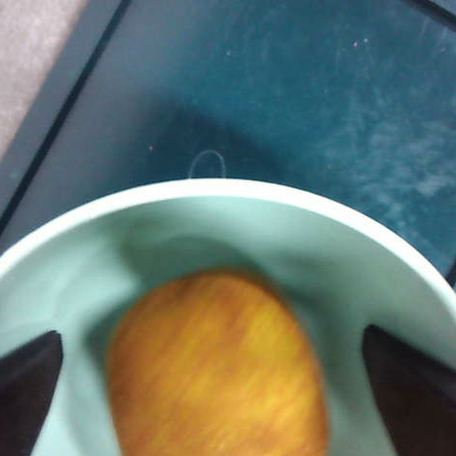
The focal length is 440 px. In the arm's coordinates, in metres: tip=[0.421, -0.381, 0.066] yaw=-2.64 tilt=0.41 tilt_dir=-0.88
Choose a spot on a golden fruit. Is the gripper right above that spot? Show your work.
Golden fruit: at (217, 374)
Spot straight below the gripper: (218, 340)
Error right in the image ~ 0.001 m
Error up in the image ~ -0.005 m
Image right, in the arm's axes = (cos(yaw), sin(yaw)) = (cos(-2.64), sin(-2.64)) = (-0.877, -0.481)
Image up, in the arm's axes = (-sin(yaw), cos(yaw)) = (0.481, -0.877)
Move = error right * image right + error up * image up = 0.001 * (-0.877, -0.481) + (-0.005) * (0.481, -0.877) = (-0.003, 0.004) m
New position = tip + move = (0.421, -0.381) + (-0.003, 0.004) = (0.418, -0.377) m
Length of the move = sqrt((-0.003)**2 + 0.004**2) = 0.005 m
Lined up (within 0.02 m)? 0.005 < 0.02, so yes
